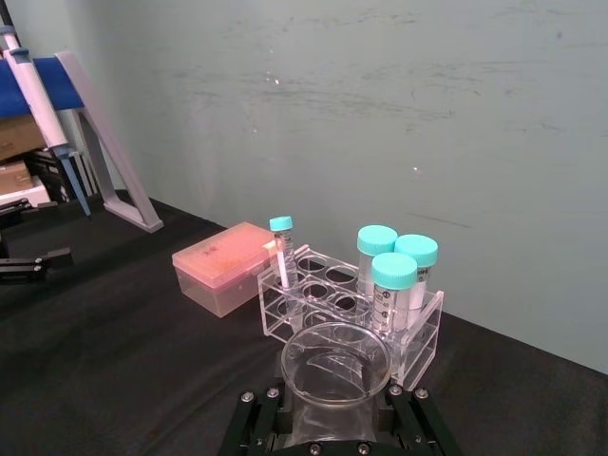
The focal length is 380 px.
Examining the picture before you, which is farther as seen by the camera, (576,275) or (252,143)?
(252,143)

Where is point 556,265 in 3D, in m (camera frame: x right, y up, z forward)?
(0.401, -0.059, 0.588)

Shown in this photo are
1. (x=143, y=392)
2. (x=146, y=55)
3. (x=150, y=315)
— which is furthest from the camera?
(x=146, y=55)

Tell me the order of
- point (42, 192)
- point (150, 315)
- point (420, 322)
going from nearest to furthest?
1. point (420, 322)
2. point (150, 315)
3. point (42, 192)

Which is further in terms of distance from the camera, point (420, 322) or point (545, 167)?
point (545, 167)

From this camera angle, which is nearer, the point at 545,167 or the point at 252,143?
the point at 545,167

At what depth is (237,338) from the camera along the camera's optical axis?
0.393 m

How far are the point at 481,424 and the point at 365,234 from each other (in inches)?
6.97

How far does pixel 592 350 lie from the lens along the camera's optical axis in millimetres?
605

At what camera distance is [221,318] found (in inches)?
16.64

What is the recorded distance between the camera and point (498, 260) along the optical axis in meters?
0.646

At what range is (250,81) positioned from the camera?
845 mm

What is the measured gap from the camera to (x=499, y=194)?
0.601m

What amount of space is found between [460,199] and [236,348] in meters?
0.465

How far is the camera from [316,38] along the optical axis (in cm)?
69.7

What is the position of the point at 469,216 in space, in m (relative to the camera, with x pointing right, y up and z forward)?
(0.288, 0.022, 0.647)

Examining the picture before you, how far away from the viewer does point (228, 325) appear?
411 mm

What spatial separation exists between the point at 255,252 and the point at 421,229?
39.4 cm

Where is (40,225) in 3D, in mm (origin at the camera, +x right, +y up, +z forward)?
(-473, 5, 666)

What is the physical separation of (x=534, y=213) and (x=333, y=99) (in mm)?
405

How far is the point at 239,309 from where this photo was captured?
0.434 m

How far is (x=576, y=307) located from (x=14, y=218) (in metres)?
0.785

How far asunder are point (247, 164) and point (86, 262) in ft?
1.654
